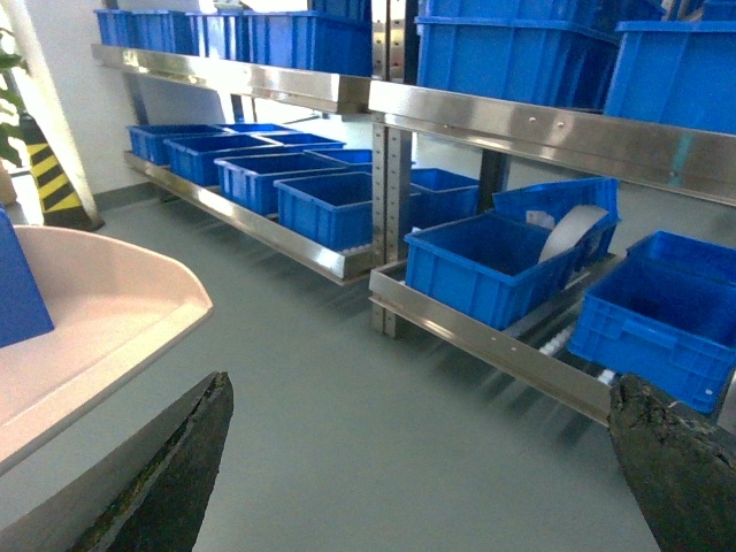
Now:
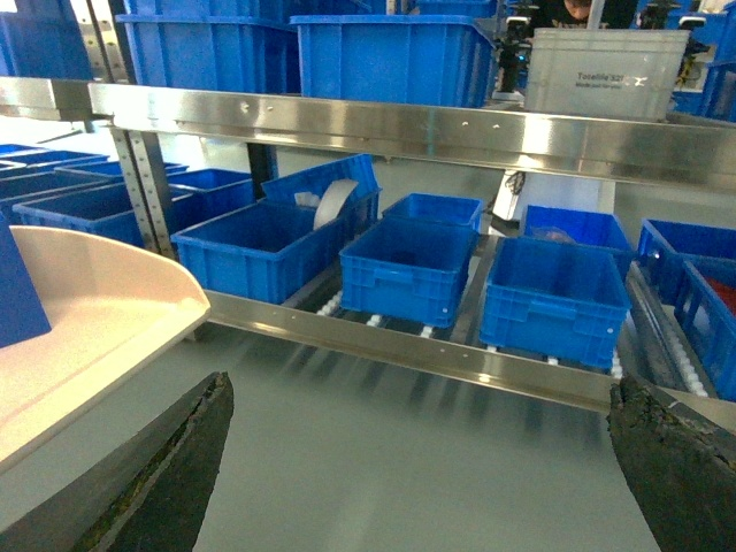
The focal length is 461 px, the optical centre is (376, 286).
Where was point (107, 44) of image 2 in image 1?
[393, 43]
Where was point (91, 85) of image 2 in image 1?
[373, 83]
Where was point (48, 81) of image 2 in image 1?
[336, 75]
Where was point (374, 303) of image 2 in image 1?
[610, 356]
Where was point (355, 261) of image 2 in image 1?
[602, 306]
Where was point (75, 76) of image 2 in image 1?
[356, 72]
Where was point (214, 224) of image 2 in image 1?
[443, 230]
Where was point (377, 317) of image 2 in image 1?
[610, 374]
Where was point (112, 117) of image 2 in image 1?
[383, 115]
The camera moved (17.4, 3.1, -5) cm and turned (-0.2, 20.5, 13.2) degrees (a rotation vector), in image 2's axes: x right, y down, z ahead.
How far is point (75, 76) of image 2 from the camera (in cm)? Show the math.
In image 1: (356, 72)
Lens distortion: small
With the camera's turn undone = (356, 72) rotated by (0.2, -20.5, -13.2) degrees = (125, 79)
Shift in x = 125 - 75 = 50 px
Pixels from centre = 125 - 376 = -251 px
Depth = (focal length × move right - pixels from centre × move ahead) / shift = (461 × 17.4 - (-251) × (-5)) / 50 = (8021.4 - 1255) / 50 = 6766.4 / 50 = 135.3 cm
